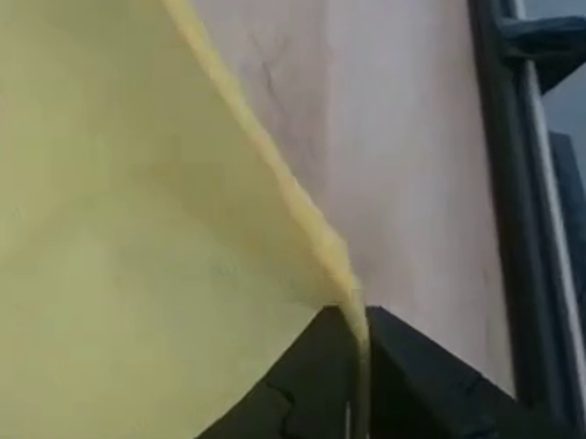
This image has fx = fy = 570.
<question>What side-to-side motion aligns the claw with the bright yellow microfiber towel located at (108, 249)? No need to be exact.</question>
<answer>8 centimeters to the left</answer>
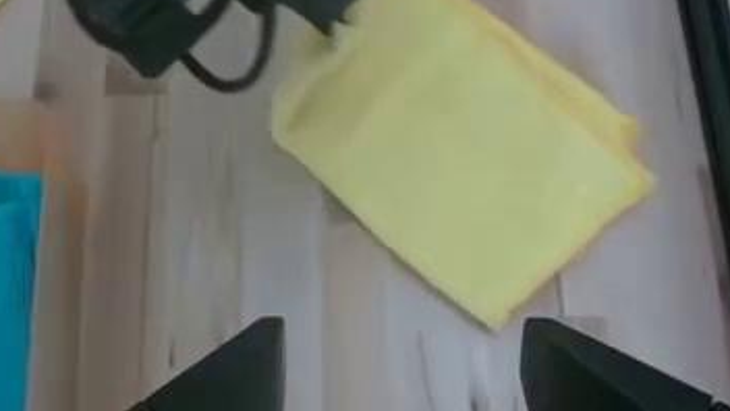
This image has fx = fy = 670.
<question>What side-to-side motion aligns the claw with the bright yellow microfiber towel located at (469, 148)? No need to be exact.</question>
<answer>6 centimeters to the right</answer>
